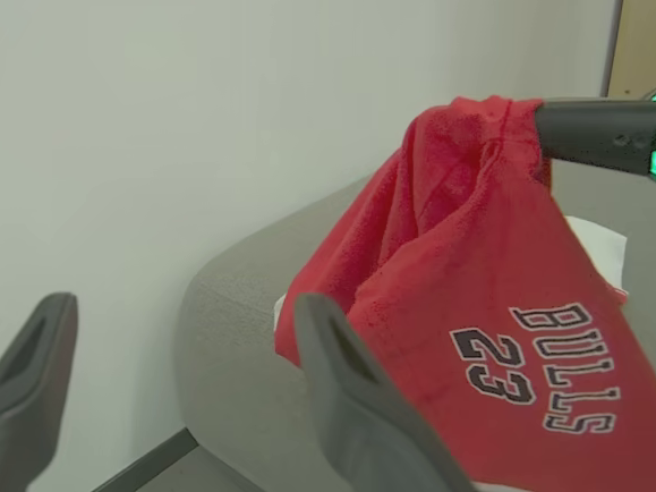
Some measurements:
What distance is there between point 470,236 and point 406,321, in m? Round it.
0.05 metres
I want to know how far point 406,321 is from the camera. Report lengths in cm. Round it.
26 centimetres
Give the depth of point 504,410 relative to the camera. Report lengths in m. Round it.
0.27 metres
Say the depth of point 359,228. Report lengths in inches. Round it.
10 inches
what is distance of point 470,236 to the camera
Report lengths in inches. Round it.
10 inches
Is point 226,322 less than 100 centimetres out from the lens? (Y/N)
Y
